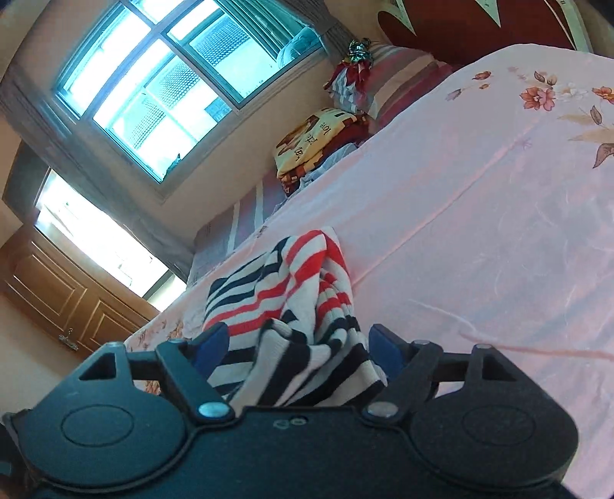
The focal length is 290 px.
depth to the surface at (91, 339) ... 74.5 inches
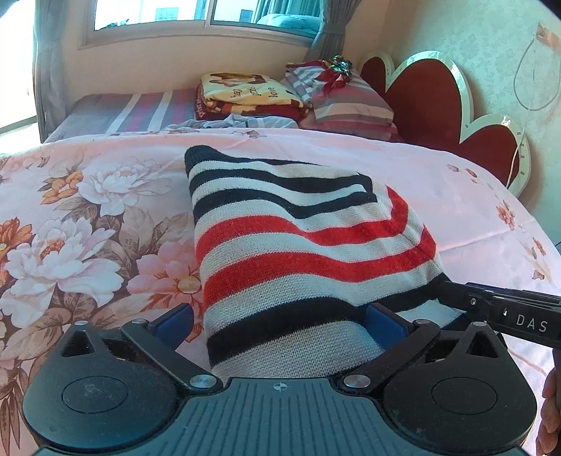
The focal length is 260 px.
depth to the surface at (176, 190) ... 10.4 inches
